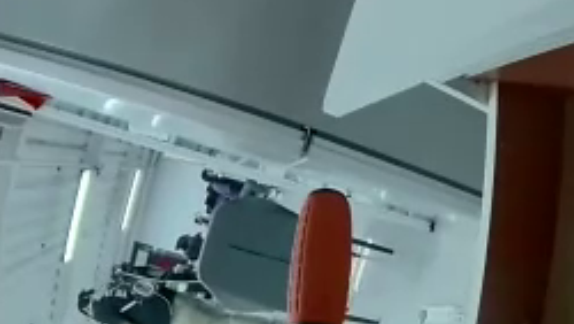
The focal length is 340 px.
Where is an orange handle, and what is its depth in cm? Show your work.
Pixel: (320, 260)
Endpoints: (293, 256), (352, 263)
Size in the image = sqrt((352 - 293)**2 + (263 - 256)**2) = 59 px
Physical size ~ 2.2 cm
Depth = focal length * physical size / size in the image = 340 * 2.2 / 59 = 12.7 cm
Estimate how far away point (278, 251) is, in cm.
136.0
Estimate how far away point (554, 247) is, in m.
0.328
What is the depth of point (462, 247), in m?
1.181
